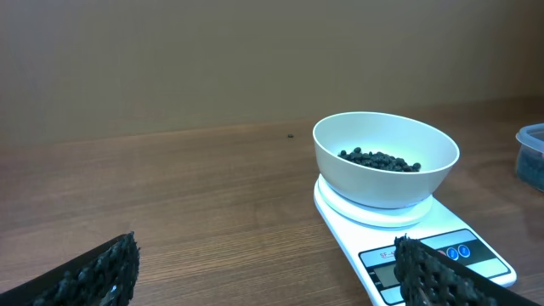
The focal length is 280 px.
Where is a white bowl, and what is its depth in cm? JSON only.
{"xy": [386, 133], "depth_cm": 39.9}
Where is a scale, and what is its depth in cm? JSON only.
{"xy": [365, 228], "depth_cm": 30.6}
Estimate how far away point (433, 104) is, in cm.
72.9
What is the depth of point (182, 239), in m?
0.325
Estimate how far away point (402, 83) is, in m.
0.674
